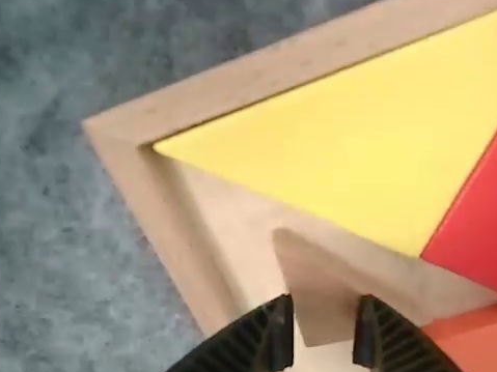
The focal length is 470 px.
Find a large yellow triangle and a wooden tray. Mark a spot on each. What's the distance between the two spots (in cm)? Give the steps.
Large yellow triangle: pixel (370, 147), depth ≈ 11.0 cm
Wooden tray: pixel (235, 248), depth ≈ 12.9 cm
Gap in the image plane ≈ 4.2 cm
Depth gap = 12.9 - 11.0 = 1.9 cm
Straight-line distance = √(gap in the image plane² + depth gap²) = √(4.2² + 1.9²) = 4.6 cm
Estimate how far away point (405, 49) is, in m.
0.102
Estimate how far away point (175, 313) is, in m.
0.141
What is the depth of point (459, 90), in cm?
10.6
